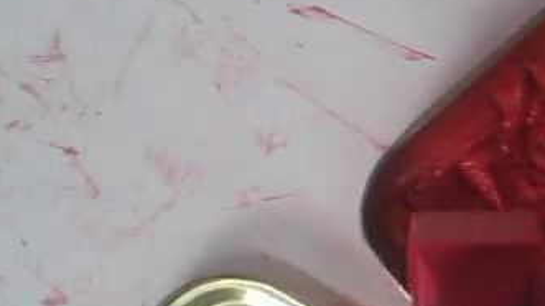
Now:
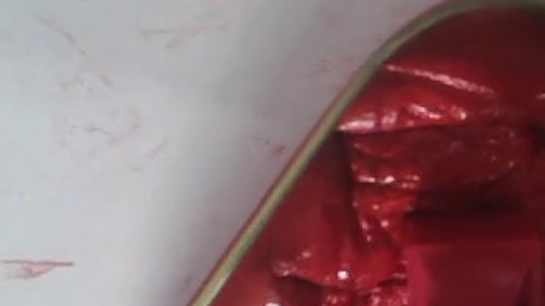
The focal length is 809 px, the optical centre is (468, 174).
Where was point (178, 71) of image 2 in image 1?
out of view
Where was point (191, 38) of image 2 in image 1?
out of view
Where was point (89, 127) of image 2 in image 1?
out of view
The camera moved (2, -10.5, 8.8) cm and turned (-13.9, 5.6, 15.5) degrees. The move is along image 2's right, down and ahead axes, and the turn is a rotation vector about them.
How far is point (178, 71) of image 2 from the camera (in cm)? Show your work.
In image 1: out of view, so can't triangulate
Depth by eye ≈ 14.4 cm
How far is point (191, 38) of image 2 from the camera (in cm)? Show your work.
In image 1: out of view, so can't triangulate
Depth by eye ≈ 14.3 cm
